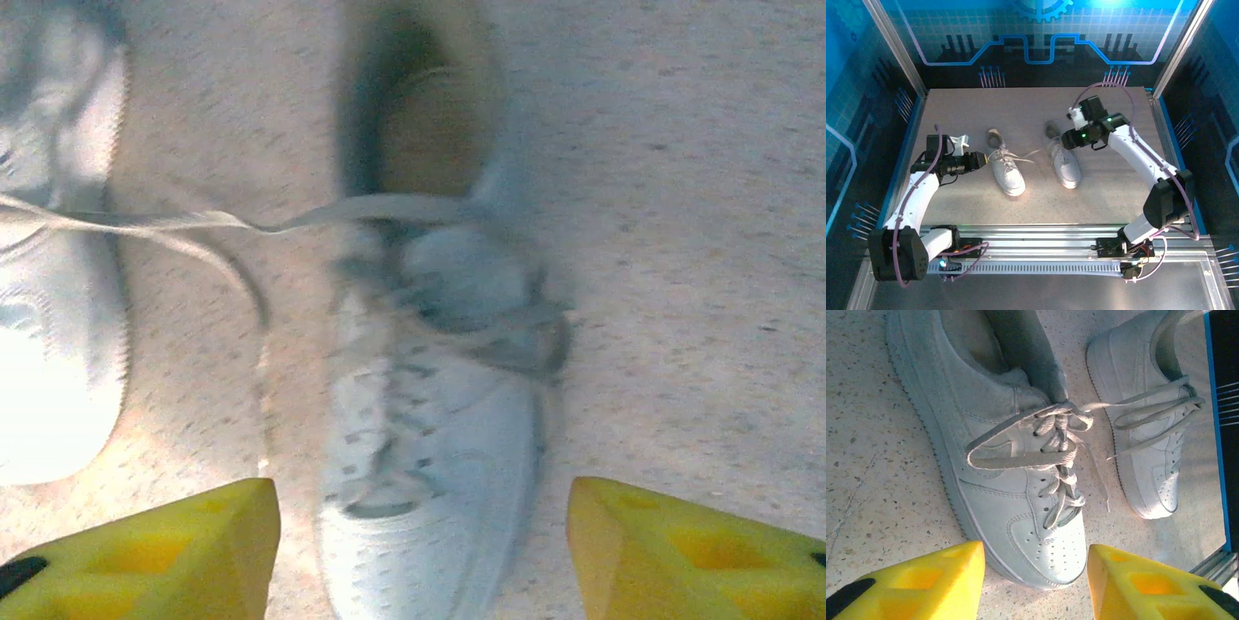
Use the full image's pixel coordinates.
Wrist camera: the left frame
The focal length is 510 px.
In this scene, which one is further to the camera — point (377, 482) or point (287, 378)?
point (287, 378)

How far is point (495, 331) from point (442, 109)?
8.5cm

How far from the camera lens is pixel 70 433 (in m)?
0.265

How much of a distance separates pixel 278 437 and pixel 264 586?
19.9 cm

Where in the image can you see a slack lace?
(299, 221)

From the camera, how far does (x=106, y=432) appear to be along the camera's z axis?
290 mm

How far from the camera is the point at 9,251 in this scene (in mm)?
233

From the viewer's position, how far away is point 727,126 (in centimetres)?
24.8

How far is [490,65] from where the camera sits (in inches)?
6.94

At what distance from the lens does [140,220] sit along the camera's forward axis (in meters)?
0.301

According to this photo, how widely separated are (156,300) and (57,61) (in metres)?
0.133

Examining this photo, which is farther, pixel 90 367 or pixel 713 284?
pixel 90 367

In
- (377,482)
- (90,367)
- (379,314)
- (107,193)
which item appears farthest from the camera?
(107,193)

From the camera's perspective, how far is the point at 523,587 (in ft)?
0.824

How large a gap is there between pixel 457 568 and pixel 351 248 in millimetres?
138

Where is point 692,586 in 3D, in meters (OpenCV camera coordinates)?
(0.031, 0.031, 0.056)

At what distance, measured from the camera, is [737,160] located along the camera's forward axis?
24.6cm

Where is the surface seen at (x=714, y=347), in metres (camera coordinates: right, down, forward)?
(0.145, 0.015, 0.243)
